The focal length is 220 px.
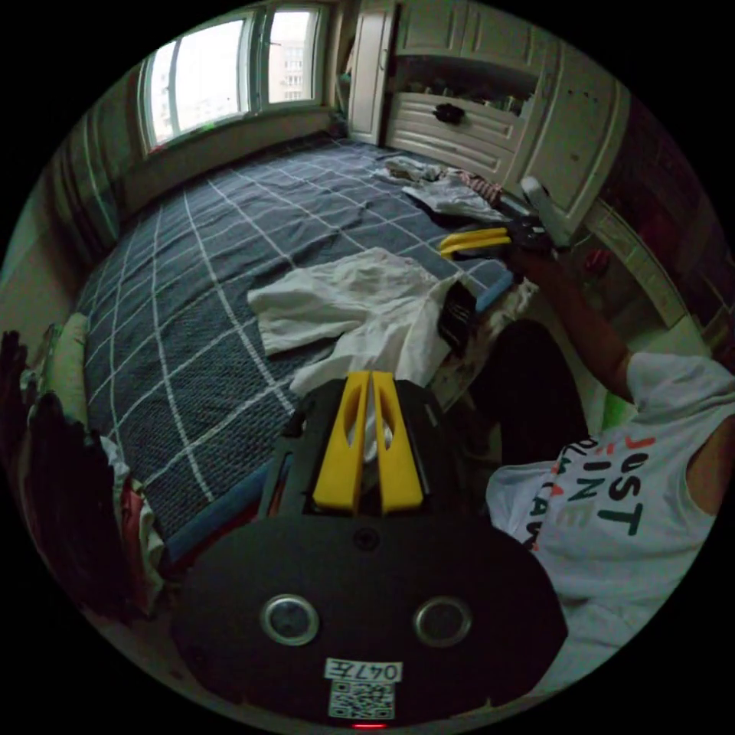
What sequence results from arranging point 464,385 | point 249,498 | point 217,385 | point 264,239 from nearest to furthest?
point 249,498 < point 217,385 < point 464,385 < point 264,239

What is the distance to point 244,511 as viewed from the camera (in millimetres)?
271

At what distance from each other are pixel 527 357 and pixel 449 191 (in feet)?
2.70

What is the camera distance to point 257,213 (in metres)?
0.65

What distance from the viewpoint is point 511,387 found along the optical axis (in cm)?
44.6

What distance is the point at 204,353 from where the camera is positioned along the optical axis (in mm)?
380

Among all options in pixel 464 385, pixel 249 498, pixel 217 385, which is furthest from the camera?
pixel 464 385

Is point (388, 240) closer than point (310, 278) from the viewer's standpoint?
No

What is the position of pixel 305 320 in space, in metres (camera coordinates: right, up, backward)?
(-0.134, 0.110, -0.422)

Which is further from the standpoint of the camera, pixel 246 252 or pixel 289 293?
pixel 246 252

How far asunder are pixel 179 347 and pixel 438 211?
948 mm

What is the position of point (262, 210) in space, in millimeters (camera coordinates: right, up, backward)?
(-440, 662, -664)

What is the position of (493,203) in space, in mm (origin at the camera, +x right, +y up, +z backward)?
(633, 878, -796)

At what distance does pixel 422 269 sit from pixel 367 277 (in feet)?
0.52

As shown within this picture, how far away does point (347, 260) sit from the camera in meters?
0.53

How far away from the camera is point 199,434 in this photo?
312mm

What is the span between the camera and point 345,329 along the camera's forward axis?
1.357 ft

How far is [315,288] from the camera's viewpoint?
444 mm

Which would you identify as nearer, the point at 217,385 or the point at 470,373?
the point at 217,385

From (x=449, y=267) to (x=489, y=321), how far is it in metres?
0.21

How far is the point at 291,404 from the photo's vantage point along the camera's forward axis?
1.166 feet

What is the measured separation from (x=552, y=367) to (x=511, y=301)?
0.27m

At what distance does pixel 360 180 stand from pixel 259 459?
1.27 metres
